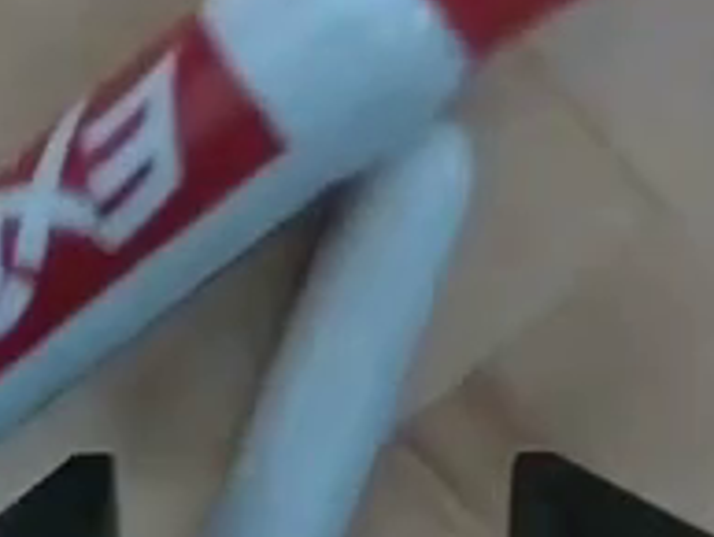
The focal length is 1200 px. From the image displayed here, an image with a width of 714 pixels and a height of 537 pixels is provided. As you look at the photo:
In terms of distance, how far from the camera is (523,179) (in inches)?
4.10

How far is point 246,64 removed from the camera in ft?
0.272

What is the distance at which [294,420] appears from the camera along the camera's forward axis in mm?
104

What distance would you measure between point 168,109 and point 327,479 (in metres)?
0.038

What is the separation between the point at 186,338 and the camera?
0.351ft

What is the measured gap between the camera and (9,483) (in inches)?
4.37

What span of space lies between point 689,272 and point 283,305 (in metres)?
0.035

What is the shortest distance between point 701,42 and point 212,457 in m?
0.056

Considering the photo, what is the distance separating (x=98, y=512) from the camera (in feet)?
0.296

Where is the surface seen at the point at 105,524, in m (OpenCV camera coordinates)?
(-0.020, 0.020, 0.091)

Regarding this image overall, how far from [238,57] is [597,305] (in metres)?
0.043

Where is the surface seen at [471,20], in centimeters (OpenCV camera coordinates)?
(0.7, -1.7, 8.4)

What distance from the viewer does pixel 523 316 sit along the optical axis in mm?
109

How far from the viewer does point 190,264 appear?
0.286 feet

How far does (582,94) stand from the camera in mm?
102

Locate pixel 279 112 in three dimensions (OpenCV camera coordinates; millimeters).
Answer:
(-6, -11, 83)
